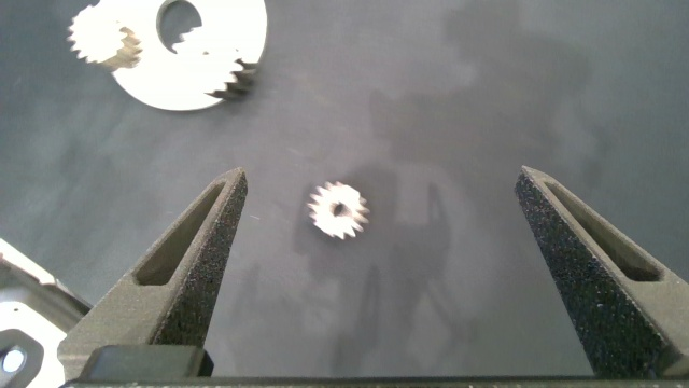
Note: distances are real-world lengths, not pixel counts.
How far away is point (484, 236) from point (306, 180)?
161 millimetres

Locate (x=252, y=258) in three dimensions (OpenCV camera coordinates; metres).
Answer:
(-0.086, 0.057, 0.311)

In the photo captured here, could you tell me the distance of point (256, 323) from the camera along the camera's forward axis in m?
0.32

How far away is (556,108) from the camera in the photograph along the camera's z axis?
11.30 inches

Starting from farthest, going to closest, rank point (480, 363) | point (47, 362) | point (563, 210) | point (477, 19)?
point (47, 362)
point (480, 363)
point (477, 19)
point (563, 210)

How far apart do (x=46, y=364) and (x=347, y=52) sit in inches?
17.27

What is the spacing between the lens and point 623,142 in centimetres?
28.6

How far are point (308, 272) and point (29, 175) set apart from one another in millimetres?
270

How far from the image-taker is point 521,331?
0.994 ft

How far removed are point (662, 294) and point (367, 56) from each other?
263 mm

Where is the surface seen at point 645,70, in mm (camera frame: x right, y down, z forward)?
(240, -101, 282)

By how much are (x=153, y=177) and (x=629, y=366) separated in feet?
1.11

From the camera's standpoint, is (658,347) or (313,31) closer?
(658,347)

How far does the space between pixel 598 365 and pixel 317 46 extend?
28.1 cm

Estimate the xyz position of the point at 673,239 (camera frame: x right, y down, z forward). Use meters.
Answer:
(0.270, 0.038, 0.290)

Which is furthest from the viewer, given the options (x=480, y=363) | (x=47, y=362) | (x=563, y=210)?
(x=47, y=362)

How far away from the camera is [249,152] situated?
11.97 inches

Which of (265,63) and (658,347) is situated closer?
(658,347)

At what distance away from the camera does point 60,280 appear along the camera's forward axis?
0.32m

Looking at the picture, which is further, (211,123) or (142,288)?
(211,123)

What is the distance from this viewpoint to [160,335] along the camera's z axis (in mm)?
67

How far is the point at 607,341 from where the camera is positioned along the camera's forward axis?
79 mm

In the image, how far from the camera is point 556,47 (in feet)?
0.93
